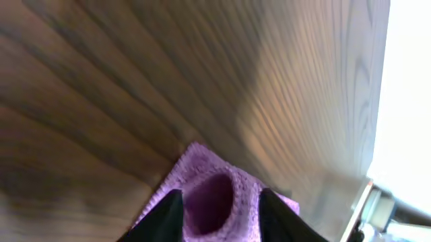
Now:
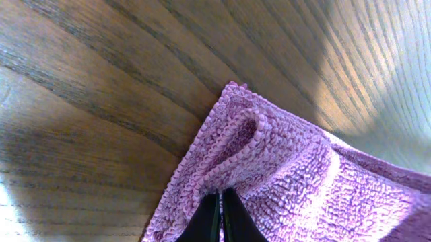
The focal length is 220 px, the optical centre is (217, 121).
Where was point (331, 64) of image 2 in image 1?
[261, 126]
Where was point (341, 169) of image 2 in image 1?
hidden
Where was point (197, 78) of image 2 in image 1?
[178, 139]
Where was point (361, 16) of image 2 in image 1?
[279, 97]
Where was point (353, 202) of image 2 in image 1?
hidden
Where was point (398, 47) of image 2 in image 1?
[302, 114]
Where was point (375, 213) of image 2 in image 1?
hidden
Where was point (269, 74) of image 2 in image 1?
[222, 134]
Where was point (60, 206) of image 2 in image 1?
[71, 233]
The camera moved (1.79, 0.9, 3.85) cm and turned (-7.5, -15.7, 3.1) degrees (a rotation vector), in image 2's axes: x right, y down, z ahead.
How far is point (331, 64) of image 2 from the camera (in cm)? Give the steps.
In image 1: (261, 126)
Lens distortion: small
Corrected for the turn = (261, 126) rotated by (7.5, 15.7, -3.1) degrees = (329, 92)
Shift in y = 92 - 64 = 28 px
Pixels from centre = 92 - 121 = -29 px
Depth = (focal length * move down - pixels from centre * move ahead) / shift = (220 * 0.9 - (-29) * 3.85) / 28 = (198 - (-111.65)) / 28 = 309.65 / 28 = 11.1 cm
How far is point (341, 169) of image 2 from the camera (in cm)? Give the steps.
In image 1: hidden, so can't triangulate
Estimated depth ~ 13.5 cm
